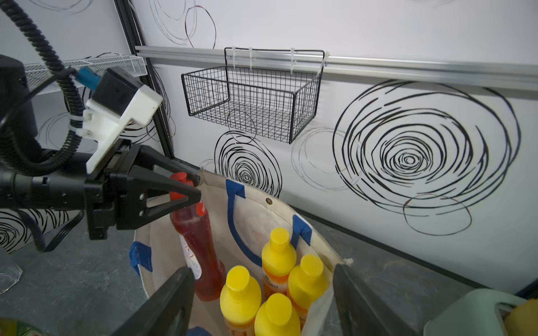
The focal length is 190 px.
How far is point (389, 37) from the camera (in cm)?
34.4
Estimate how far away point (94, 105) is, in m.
0.158
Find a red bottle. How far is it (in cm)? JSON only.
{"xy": [189, 219], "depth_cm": 23.8}
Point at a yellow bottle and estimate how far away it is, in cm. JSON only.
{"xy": [241, 292], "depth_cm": 21.2}
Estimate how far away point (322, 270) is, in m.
0.227
